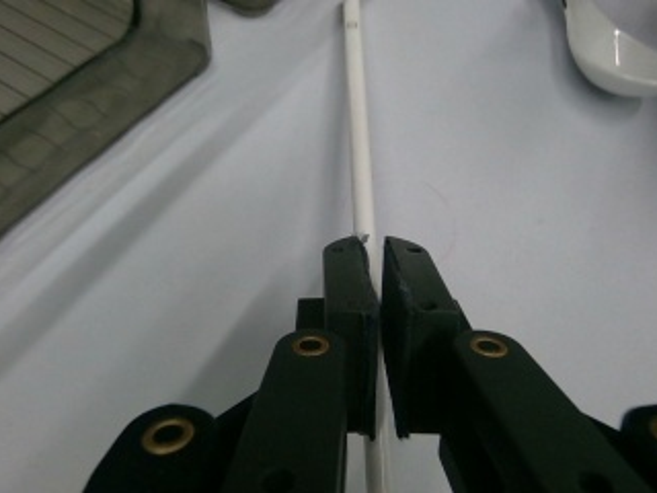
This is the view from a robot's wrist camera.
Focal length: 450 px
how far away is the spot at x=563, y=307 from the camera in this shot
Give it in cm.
14.1
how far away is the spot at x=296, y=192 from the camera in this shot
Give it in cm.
15.2
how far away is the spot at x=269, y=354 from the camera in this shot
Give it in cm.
12.4
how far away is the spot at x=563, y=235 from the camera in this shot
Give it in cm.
15.6
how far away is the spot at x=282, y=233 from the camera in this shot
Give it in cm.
14.3
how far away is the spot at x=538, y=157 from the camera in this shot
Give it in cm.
17.3
